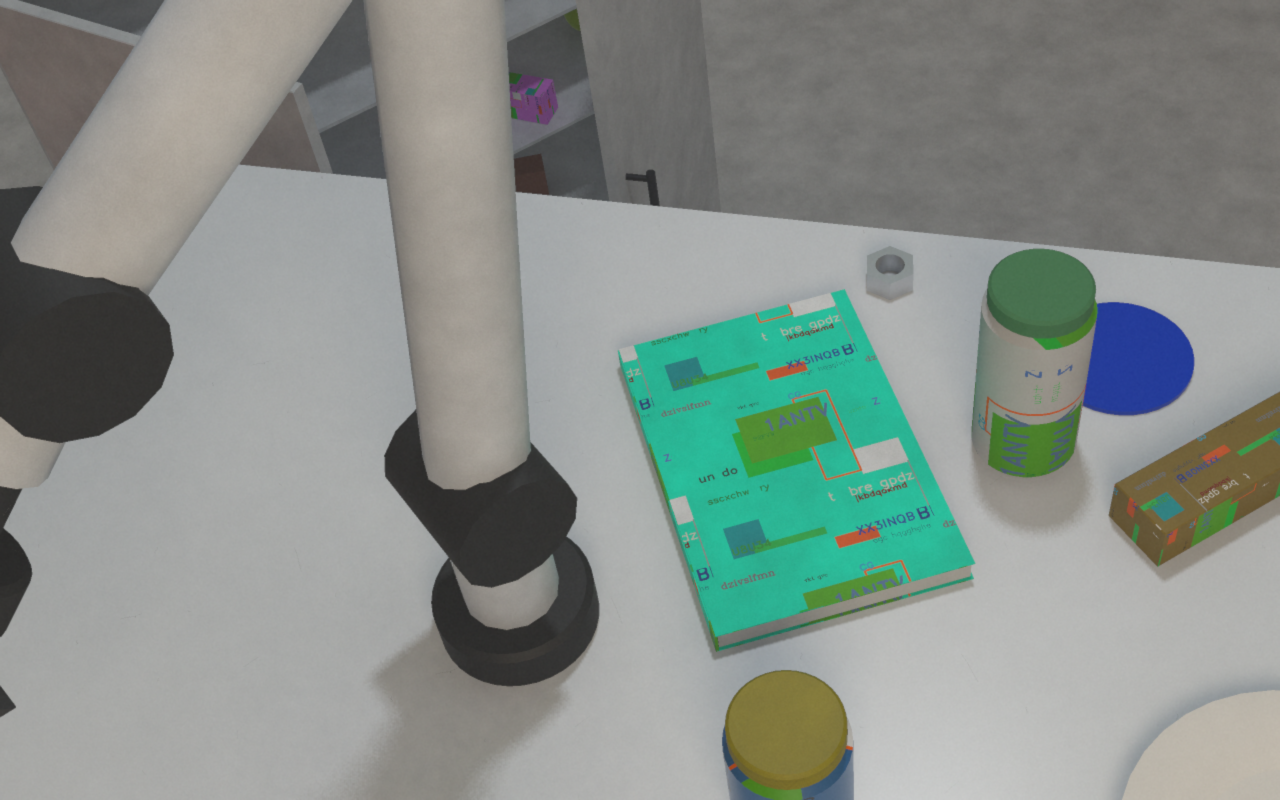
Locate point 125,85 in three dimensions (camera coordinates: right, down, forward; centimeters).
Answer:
(-20.1, -12.3, 63.7)

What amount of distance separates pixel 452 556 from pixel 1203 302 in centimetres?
56.3

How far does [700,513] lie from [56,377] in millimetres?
463

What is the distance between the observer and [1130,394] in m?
1.066

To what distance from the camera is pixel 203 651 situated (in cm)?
102.2

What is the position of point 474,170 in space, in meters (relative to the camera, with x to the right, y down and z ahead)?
(-0.073, -0.101, 0.716)

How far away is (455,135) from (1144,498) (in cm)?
50.3

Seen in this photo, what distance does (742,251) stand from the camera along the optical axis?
119.2 centimetres

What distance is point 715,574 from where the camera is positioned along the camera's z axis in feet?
3.268

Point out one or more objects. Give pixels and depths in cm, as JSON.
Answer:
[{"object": "coaster", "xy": [1136, 361], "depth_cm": 108.3}, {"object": "nut", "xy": [890, 282], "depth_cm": 113.3}]

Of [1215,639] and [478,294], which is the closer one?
[478,294]

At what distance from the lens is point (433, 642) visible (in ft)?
3.306

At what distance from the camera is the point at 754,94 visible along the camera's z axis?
2.662m

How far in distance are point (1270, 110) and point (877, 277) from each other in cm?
163.0

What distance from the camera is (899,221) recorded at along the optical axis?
2444 millimetres

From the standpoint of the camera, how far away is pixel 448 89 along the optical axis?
681mm

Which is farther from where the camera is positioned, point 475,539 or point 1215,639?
point 1215,639

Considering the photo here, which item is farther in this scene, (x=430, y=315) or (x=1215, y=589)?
(x=1215, y=589)
